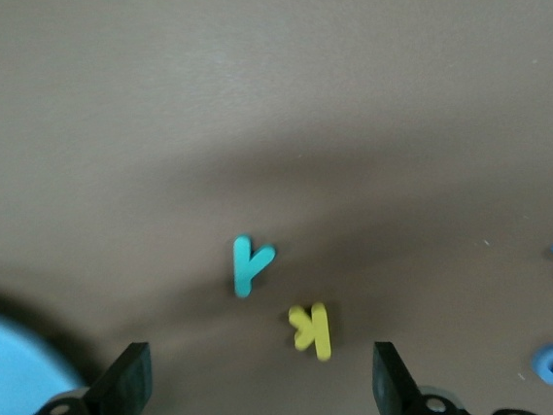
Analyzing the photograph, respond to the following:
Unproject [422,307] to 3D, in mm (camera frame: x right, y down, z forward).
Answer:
(90, 62, 228)

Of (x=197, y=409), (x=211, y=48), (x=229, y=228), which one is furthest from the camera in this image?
(x=197, y=409)

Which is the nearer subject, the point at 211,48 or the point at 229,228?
the point at 211,48

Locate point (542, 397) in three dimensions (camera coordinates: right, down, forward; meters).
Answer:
(0.178, 0.127, 0.245)

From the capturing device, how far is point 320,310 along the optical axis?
220 mm

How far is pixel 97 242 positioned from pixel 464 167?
0.211 meters

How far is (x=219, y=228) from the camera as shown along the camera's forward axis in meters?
0.214

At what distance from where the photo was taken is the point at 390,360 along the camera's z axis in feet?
0.431

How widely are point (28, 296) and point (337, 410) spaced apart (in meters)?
0.200

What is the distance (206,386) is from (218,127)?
0.518 ft

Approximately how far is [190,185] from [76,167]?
0.061m

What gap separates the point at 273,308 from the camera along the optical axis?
0.225 metres

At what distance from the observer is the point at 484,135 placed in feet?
0.682

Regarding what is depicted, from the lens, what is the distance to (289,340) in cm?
23.0

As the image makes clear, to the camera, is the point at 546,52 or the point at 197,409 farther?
the point at 197,409

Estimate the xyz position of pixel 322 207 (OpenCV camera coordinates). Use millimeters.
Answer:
(26, 0, 213)

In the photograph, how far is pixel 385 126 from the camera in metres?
0.205

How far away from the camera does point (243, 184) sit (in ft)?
0.686

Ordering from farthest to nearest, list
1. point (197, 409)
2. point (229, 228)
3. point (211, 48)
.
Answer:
point (197, 409)
point (229, 228)
point (211, 48)

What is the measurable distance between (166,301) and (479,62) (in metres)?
0.221

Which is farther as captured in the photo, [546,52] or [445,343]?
[445,343]

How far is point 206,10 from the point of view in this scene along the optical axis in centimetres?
19.0

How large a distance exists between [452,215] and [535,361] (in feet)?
0.386
